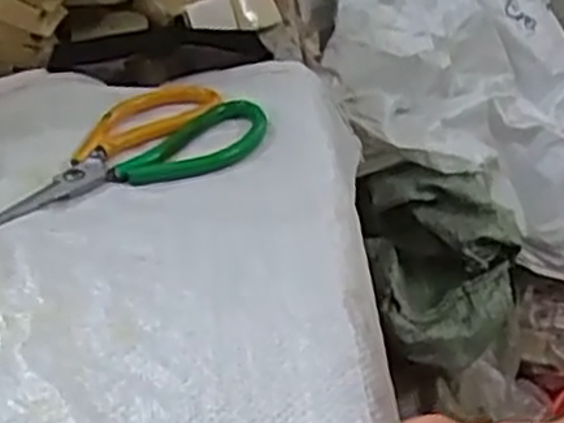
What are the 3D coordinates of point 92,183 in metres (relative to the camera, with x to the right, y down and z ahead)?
(-0.108, -0.016, 0.508)

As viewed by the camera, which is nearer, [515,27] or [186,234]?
[186,234]

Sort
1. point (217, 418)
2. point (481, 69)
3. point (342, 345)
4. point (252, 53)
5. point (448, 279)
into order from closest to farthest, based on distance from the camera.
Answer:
point (217, 418) → point (342, 345) → point (252, 53) → point (448, 279) → point (481, 69)

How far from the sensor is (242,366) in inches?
15.00

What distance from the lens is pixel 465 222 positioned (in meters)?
1.035

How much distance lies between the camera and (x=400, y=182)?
1032mm

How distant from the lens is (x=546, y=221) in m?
1.118

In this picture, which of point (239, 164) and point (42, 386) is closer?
point (42, 386)

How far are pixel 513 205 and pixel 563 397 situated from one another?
0.265 metres

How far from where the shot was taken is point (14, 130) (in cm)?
55.8

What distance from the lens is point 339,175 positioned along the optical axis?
1.709 feet

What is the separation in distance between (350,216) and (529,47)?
0.890 metres

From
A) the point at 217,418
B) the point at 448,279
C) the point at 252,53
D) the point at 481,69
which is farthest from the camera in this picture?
the point at 481,69

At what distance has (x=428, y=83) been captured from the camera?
1178 millimetres

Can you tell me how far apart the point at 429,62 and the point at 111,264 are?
31.20 inches

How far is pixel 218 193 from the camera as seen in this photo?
50.1cm

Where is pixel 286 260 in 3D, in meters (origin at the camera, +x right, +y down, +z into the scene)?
(0.002, 0.024, 0.447)

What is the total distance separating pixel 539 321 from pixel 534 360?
0.051 m

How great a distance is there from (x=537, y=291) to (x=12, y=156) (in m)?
0.827

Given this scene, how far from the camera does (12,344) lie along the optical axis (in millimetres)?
390

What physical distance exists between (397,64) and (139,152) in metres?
0.643

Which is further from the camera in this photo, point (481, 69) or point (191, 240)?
point (481, 69)

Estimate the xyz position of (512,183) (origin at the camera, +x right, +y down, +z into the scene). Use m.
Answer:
(0.299, -0.036, 1.164)
